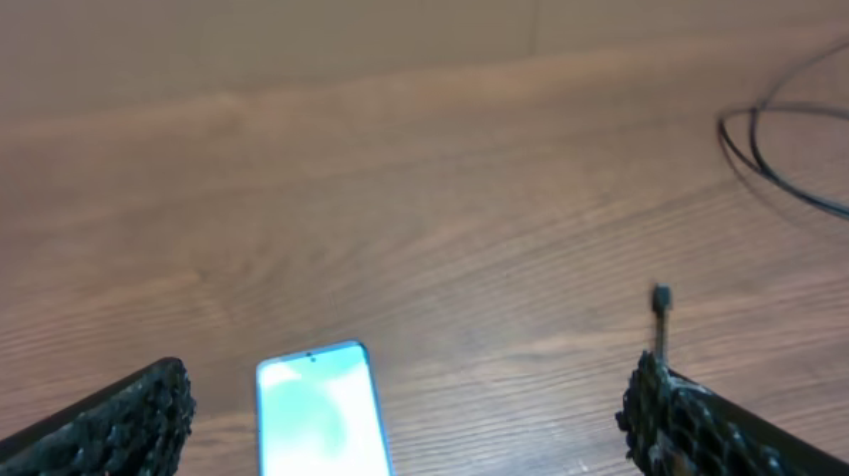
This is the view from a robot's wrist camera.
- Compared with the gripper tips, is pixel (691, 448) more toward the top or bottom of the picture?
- Bottom.
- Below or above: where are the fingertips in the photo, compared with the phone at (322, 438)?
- Above.
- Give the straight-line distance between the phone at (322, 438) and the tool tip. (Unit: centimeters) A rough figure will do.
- 22 centimeters.
